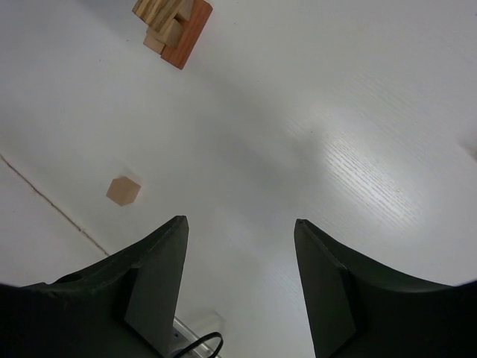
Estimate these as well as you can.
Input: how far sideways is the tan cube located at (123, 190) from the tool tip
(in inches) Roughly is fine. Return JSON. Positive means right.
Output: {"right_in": -7}
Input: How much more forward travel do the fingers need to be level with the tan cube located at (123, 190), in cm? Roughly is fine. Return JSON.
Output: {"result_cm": 18}
